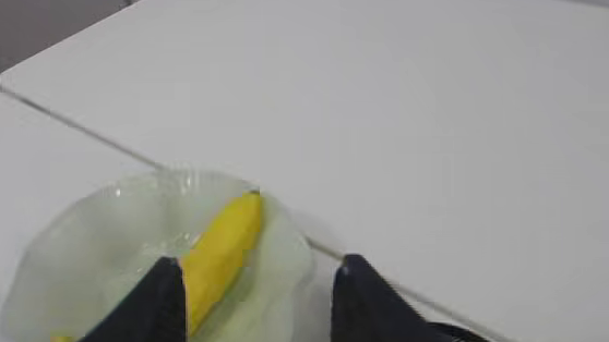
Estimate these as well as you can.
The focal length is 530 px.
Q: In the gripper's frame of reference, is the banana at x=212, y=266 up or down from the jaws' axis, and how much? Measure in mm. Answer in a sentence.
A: The gripper should go 168 millimetres down.
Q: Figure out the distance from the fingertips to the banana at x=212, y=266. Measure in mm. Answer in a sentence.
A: The banana at x=212, y=266 is 290 millimetres away.
